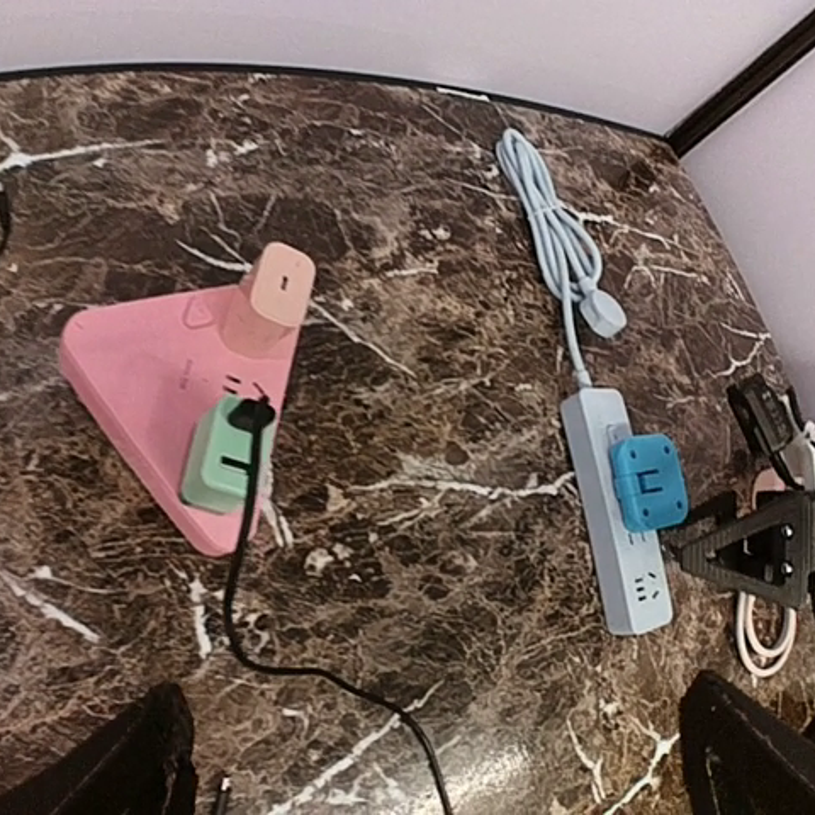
**After rotating the image a quarter turn to the right, would the white power strip sit below or above the pink triangular socket block at 151,393?**
below

**Would the green adapter need a longer hook than the blue plug at 647,479 to pull it in to the camera?**
no

**Gripper's trailing side when heading for the pink triangular socket block at 151,393, camera view: right or left?**
right

**If the white power strip were nudged slightly leftward in the image, would it get farther sideways from the peach plug at 277,286?**
no

**Sweeping a vertical line from the image's left edge toward its right, would it reach the blue plug at 647,479 before the green adapter?**
no

**If the pink triangular socket block at 151,393 and the blue plug at 647,479 were slid sideways until both sat on one line of sight from the camera, which would block the view of the other, the blue plug at 647,479 or the pink triangular socket block at 151,393?**
the pink triangular socket block

